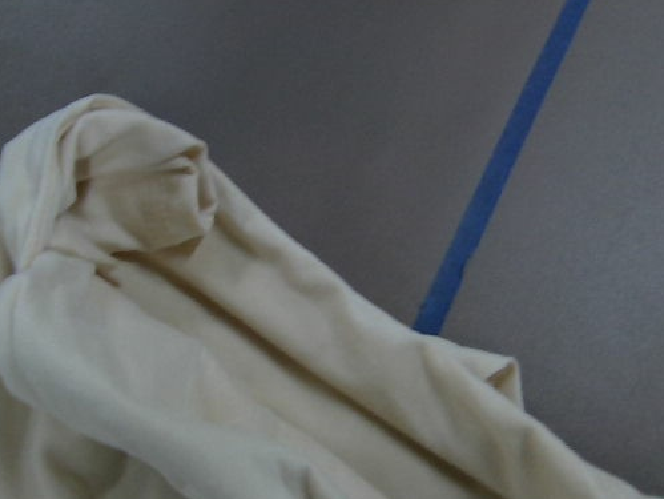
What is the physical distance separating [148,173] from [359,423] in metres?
0.109

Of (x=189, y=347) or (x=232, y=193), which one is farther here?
(x=232, y=193)

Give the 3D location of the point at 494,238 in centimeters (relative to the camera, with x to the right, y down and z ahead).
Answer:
(6.5, -0.4, 24.8)

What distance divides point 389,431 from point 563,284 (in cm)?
9.3

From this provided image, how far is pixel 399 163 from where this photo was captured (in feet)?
0.853

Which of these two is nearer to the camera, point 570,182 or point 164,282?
point 164,282

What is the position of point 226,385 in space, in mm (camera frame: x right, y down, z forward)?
(-32, 42, 187)

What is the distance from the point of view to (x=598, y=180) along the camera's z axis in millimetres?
259

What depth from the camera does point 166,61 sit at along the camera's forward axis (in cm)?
27.7

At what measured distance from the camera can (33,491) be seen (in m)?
0.172

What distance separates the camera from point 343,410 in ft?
0.668

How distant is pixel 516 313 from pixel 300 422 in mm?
94

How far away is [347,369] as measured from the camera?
8.00 inches

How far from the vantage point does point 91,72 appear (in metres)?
0.274

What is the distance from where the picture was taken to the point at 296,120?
26.7cm

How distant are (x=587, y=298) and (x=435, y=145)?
8.6 centimetres

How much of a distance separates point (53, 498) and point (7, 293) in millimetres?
60

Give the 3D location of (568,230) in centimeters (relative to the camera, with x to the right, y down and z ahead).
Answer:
(9.5, -0.7, 25.0)

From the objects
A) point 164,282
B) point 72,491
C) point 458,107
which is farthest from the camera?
point 458,107

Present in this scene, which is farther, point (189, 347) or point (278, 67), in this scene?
point (278, 67)

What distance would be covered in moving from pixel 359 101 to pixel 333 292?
102 millimetres

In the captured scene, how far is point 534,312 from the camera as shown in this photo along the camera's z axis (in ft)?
0.775

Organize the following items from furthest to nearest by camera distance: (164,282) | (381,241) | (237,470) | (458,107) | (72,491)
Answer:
(458,107) > (381,241) > (164,282) > (72,491) > (237,470)
